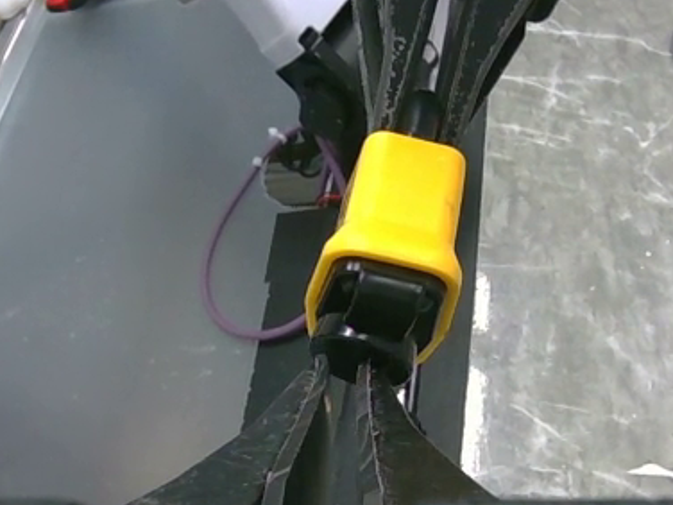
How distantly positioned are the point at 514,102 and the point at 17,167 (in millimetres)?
510

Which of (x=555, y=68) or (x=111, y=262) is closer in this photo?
(x=555, y=68)

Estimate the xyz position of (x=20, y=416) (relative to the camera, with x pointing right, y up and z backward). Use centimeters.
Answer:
(-25.8, -13.4, -57.6)

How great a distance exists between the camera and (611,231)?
487 millimetres

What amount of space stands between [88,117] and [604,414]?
1.934 ft

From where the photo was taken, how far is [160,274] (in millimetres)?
604

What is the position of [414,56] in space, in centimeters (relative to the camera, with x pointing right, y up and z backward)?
(1.8, 4.6, -16.8)

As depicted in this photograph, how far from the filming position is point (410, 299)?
132 mm

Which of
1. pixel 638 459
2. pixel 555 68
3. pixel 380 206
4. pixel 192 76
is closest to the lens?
pixel 380 206

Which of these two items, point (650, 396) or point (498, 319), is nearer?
point (650, 396)

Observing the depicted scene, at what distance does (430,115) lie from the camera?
0.167m

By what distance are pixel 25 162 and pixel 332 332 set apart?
70.4cm

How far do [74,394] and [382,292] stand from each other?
1.640 feet

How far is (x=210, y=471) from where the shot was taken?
3.51 inches

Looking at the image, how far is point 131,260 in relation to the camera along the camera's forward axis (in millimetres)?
625

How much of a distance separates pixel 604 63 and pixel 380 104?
457mm

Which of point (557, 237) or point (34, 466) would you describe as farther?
point (34, 466)

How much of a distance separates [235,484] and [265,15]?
41.1cm

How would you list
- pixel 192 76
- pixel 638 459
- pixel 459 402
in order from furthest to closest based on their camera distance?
pixel 192 76, pixel 459 402, pixel 638 459

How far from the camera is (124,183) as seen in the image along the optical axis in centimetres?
68.0

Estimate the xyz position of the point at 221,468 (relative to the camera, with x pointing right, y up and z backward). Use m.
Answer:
(-0.015, -0.028, -0.090)

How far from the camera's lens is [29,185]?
0.730 metres

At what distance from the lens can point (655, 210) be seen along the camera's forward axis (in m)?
0.484
